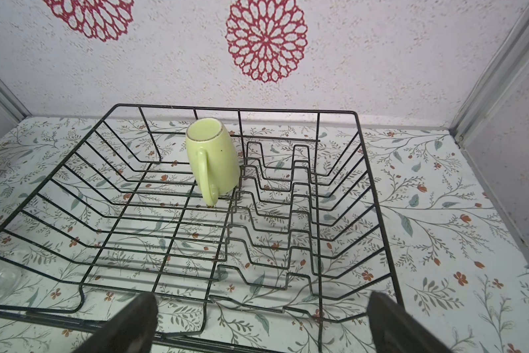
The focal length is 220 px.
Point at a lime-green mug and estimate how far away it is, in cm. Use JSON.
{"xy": [211, 152], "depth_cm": 33.9}
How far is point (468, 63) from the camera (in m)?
0.450
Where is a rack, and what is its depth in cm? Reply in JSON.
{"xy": [275, 262], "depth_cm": 34.2}
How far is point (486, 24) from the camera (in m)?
0.402
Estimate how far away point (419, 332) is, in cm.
7.0
